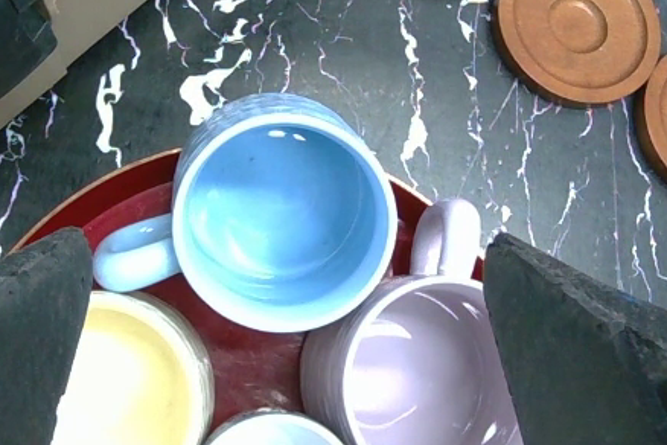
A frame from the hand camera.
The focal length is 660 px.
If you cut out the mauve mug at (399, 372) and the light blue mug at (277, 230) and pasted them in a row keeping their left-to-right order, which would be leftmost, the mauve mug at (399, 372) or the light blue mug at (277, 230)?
the light blue mug
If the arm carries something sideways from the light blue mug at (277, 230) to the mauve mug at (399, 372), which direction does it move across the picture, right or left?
right
